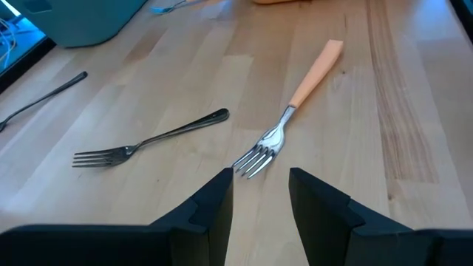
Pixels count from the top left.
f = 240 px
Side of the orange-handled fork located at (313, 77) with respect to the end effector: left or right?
Right
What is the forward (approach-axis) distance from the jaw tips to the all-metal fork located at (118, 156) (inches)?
5.7 inches
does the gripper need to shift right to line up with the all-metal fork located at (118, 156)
No
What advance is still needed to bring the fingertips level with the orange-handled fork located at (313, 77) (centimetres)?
16.7 centimetres
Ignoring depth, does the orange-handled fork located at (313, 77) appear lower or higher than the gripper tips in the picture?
Higher
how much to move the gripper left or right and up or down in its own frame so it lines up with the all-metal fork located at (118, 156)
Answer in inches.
5.7 inches left, then 2.2 inches down
